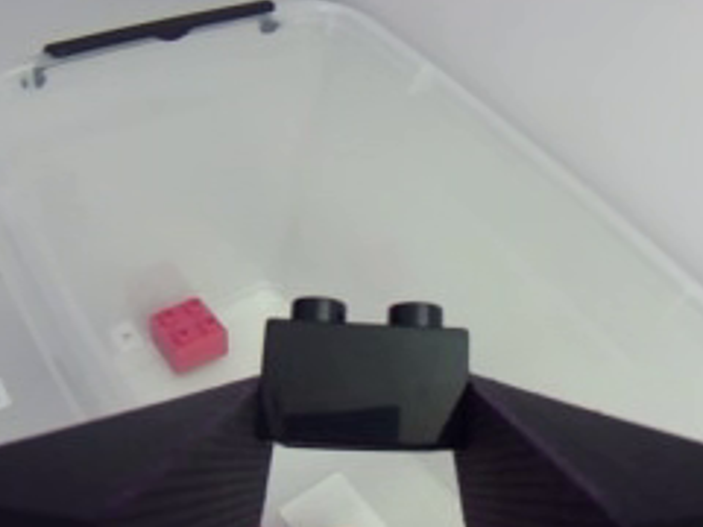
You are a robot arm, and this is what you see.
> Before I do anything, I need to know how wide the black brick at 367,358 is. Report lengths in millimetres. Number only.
19
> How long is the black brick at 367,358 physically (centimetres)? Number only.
3.1
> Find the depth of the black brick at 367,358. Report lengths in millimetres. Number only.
99
